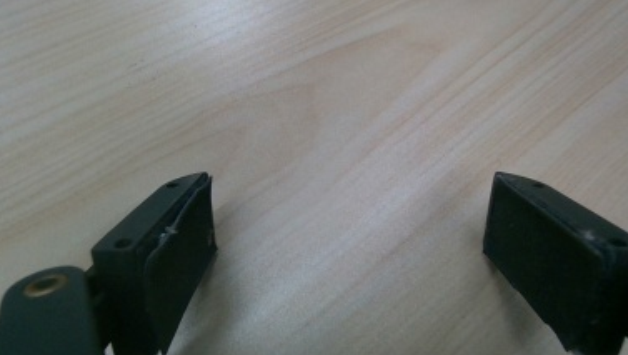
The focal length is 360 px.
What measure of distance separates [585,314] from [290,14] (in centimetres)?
13.8

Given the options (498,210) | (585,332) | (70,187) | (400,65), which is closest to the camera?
(585,332)

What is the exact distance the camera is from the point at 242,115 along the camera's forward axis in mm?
125

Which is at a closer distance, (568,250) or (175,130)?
(568,250)

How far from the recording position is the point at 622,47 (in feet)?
0.465

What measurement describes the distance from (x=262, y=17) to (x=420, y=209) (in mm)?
100

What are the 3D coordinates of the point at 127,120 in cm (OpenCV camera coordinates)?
(-6.4, -2.0, 12.4)

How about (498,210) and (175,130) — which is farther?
(175,130)

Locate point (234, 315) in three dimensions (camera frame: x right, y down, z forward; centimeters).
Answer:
(-2.1, 3.7, 9.7)

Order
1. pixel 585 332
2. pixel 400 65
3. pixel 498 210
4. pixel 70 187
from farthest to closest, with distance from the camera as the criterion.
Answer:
1. pixel 400 65
2. pixel 70 187
3. pixel 498 210
4. pixel 585 332

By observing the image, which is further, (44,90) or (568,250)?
(44,90)

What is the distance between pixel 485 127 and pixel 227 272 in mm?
97

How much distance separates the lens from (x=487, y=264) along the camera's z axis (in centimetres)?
10.3

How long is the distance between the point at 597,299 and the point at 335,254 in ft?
0.197

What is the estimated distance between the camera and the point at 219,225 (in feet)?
0.353

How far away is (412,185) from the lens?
114 mm

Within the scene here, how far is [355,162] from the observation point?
0.118 meters

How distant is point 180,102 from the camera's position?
127 millimetres

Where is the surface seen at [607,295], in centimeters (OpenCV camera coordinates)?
(4.9, 2.0, 6.0)

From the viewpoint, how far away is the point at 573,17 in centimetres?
14.9

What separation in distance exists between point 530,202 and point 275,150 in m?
0.074

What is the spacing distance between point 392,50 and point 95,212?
0.386 ft

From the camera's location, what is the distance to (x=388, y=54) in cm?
13.9
